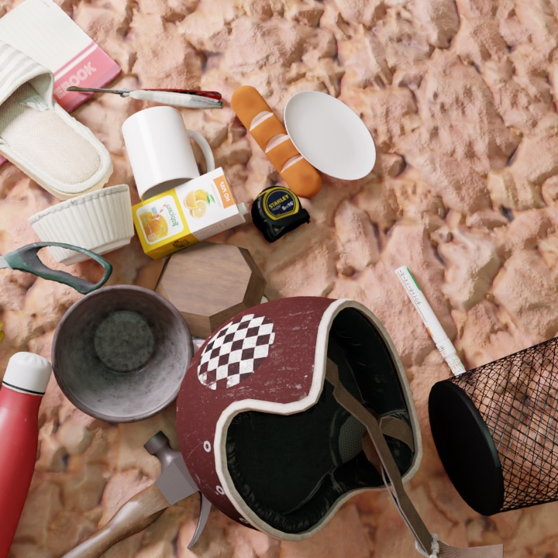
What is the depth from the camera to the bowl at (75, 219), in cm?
78.5
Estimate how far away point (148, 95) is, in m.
0.84
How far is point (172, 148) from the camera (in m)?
0.81
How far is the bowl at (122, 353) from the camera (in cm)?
75.8
